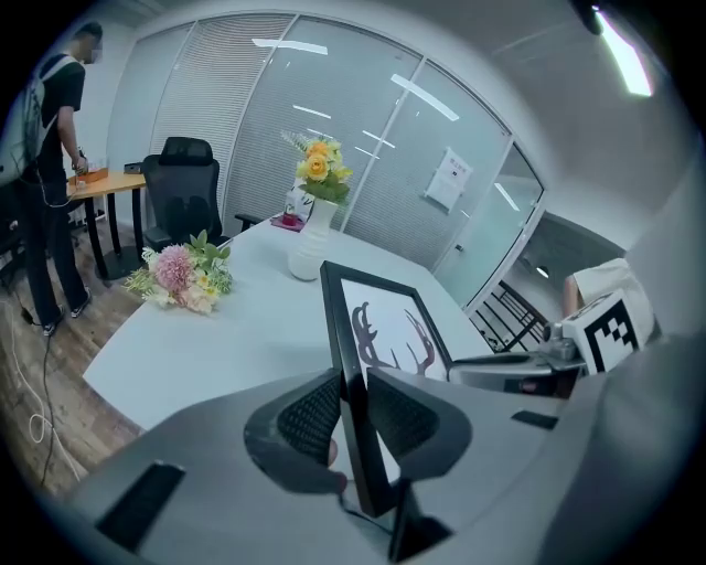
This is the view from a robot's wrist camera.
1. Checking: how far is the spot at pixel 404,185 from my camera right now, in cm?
I'd say 117.9 cm.
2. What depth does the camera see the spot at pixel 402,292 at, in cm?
The spot at pixel 402,292 sits about 19.8 cm away.
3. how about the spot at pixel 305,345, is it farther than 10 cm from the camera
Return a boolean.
true
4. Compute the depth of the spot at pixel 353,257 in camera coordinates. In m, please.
It's roughly 0.674 m from the lens.
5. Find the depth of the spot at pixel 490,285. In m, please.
Estimated at 1.720 m.
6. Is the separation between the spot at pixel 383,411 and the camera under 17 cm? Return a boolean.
true
